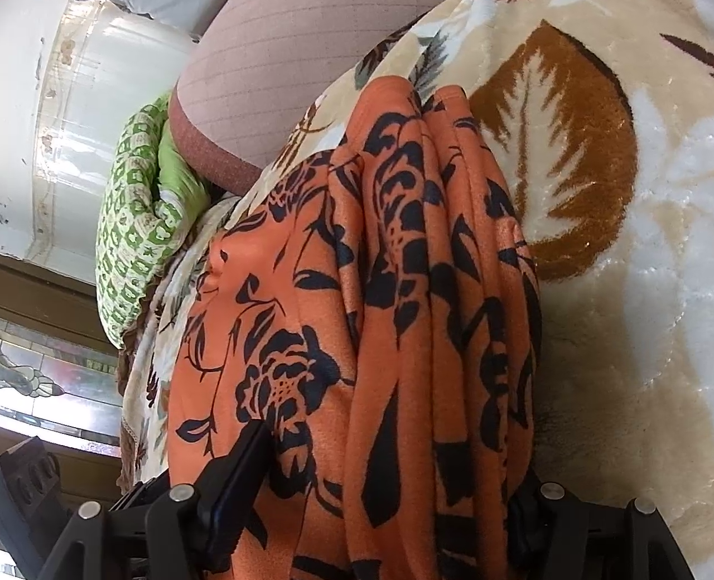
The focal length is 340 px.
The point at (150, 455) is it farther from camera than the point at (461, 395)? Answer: yes
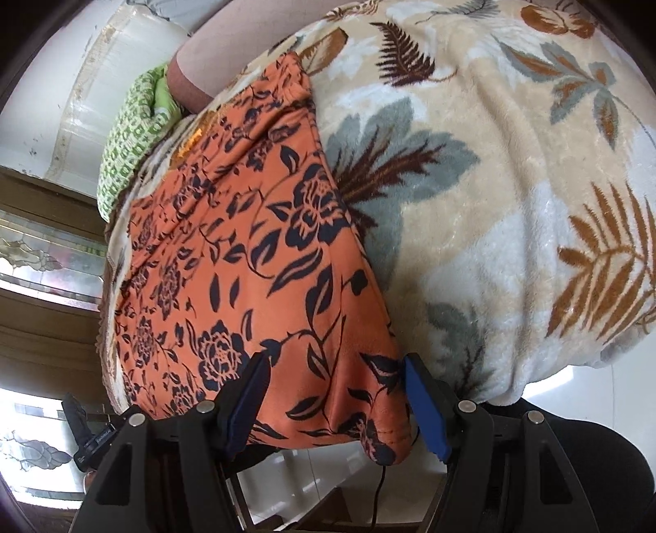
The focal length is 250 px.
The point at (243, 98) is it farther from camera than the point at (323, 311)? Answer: yes
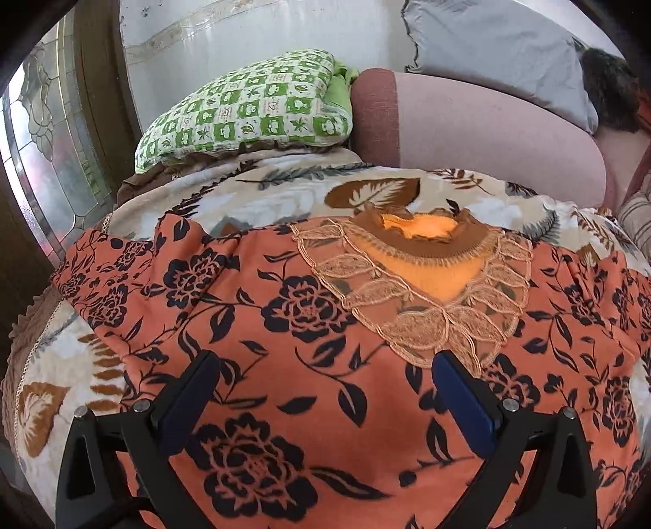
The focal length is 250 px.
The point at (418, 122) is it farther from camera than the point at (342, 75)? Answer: no
